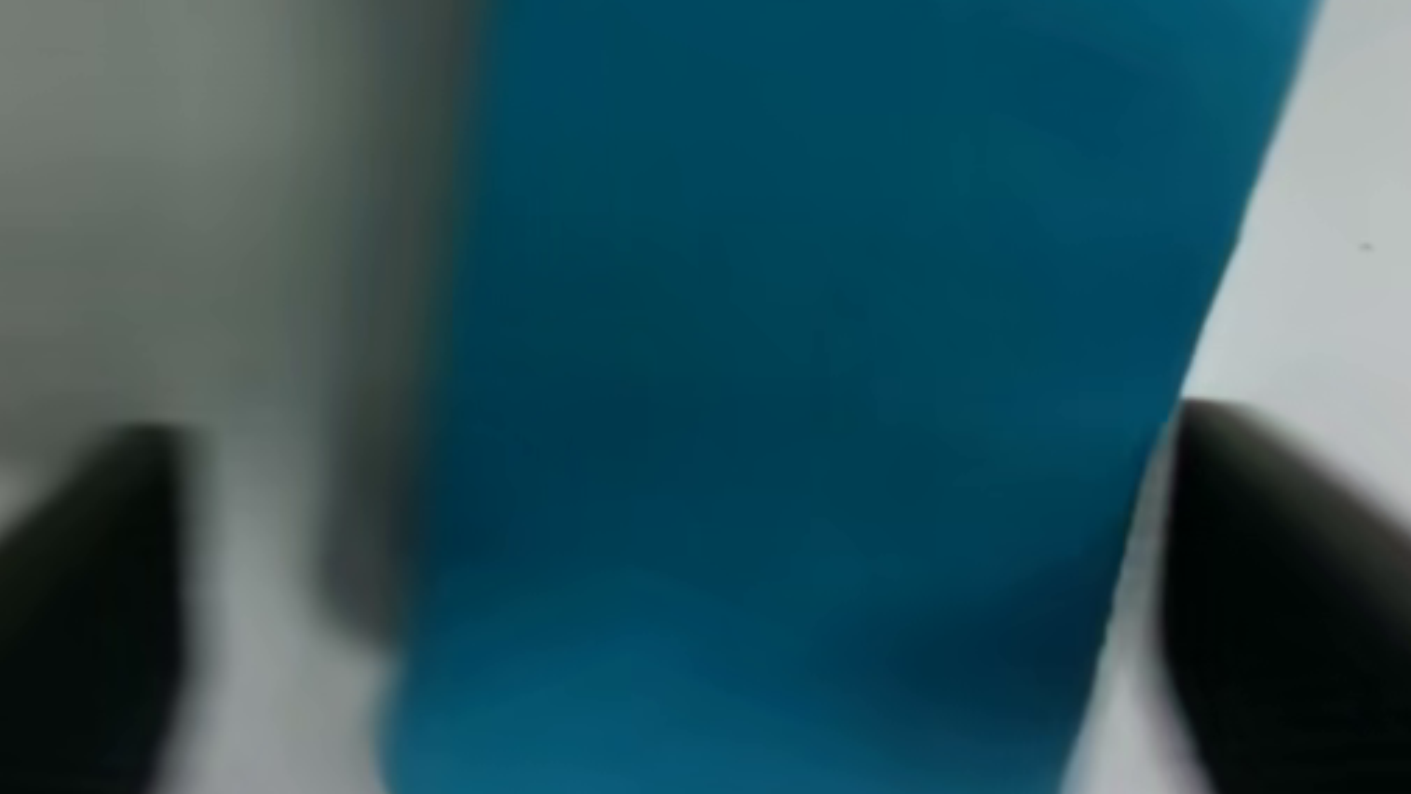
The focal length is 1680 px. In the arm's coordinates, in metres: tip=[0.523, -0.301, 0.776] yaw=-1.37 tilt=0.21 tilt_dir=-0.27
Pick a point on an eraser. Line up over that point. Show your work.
Eraser: pixel (909, 155)
Going straight down, the gripper lands at: (684, 574)
Offset right in the image ≈ 0.015 m
Offset up in the image ≈ 0.031 m
Image right, in the arm's axes = (cos(yaw), sin(yaw)) = (cos(-1.37), sin(-1.37)) = (0.199, -0.980)
Image up, in the arm's axes = (-sin(yaw), cos(yaw)) = (0.980, 0.199)
Move = offset right · image right + offset up · image up = 0.015 · (0.199, -0.980) + 0.031 · (0.980, 0.199) = (0.033, -0.009) m
Goal = tip + move = (0.523, -0.301) + (0.033, -0.009) = (0.556, -0.310) m
Length of the move = √(0.033² + (-0.009)²) = 0.034 m
Lined up before moving (within 0.02 m)? 0.034 ≥ 0.02, so no
